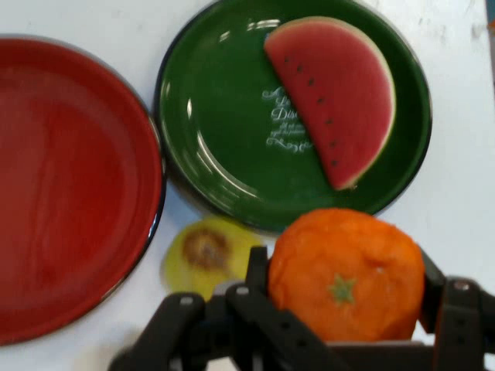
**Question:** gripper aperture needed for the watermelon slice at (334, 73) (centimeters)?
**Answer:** It's about 8.0 cm across.

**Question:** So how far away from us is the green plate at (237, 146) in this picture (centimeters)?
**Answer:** It's about 39.6 cm away.

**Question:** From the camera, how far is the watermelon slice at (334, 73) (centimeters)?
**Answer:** Somewhere near 37.8 cm.

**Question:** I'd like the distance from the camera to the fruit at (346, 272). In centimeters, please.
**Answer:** 14.6 cm from the camera.

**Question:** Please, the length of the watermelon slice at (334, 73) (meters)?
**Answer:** Estimated 0.131 m.

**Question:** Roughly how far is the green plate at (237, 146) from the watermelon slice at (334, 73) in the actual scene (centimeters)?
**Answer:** Approximately 9.8 cm.

